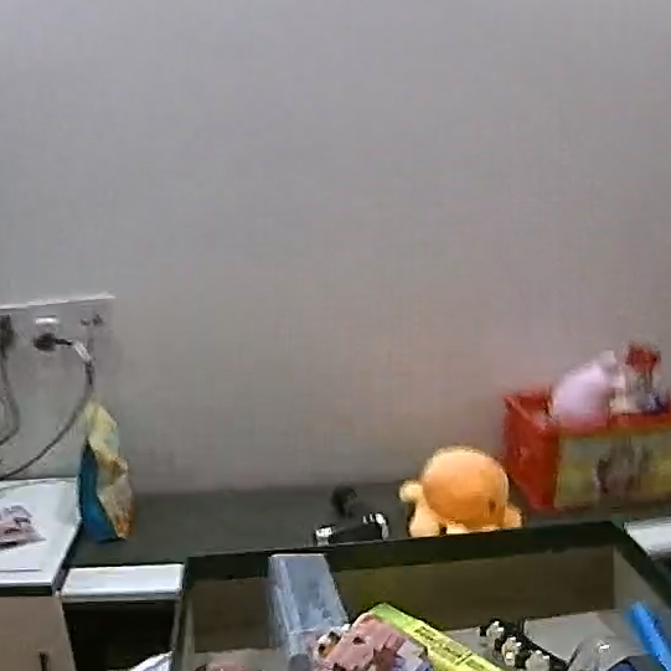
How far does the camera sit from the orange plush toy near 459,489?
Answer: The camera is separated from the orange plush toy near 459,489 by 46.4 in.
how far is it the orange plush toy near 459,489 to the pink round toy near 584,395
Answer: The distance separating the orange plush toy near 459,489 and the pink round toy near 584,395 is roughly 12.4 in.
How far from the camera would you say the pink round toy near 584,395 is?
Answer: The pink round toy near 584,395 has a depth from the camera of 50.1 in.
